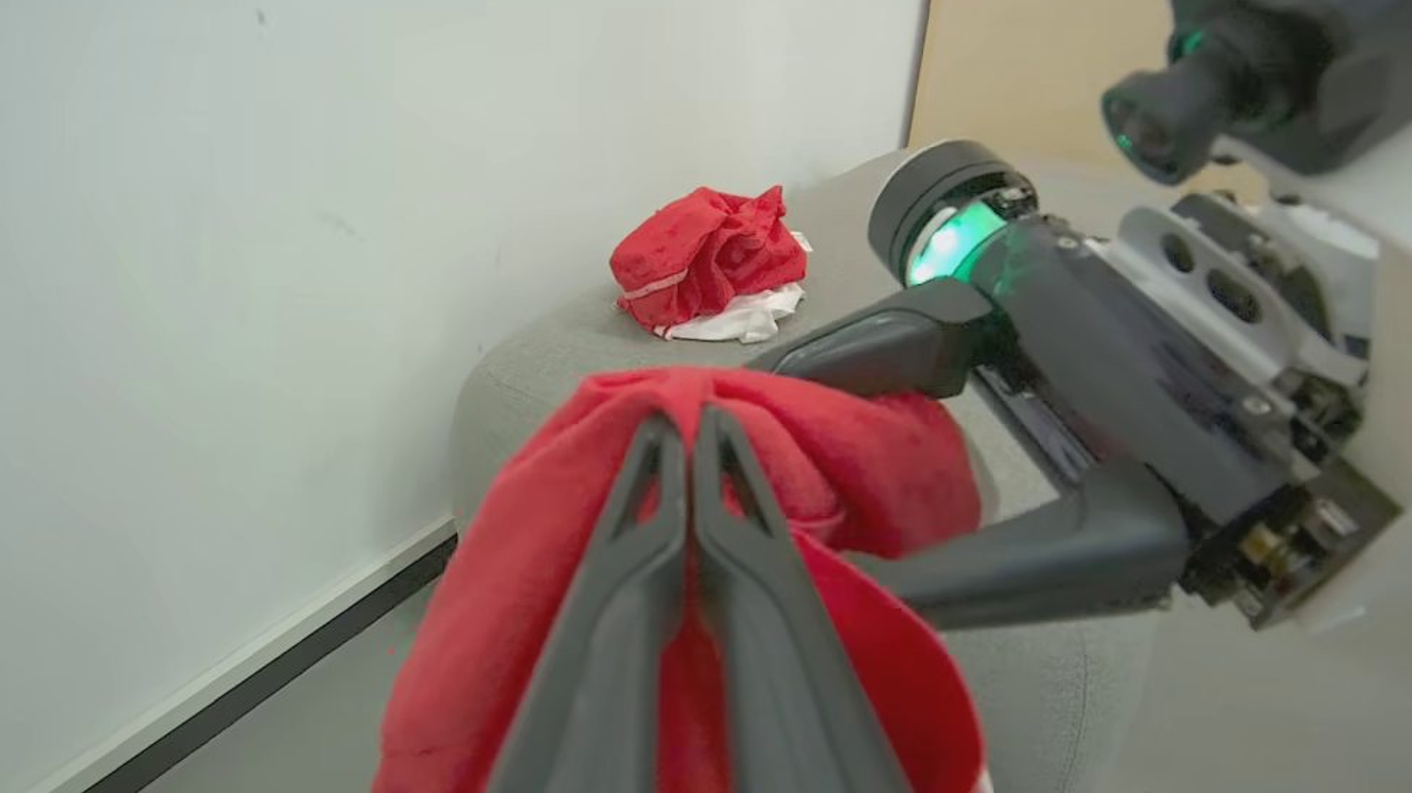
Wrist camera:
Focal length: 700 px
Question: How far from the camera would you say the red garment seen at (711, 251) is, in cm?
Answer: 56.3cm

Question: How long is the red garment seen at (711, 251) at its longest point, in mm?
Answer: 154mm

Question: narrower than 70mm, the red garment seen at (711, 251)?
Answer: No

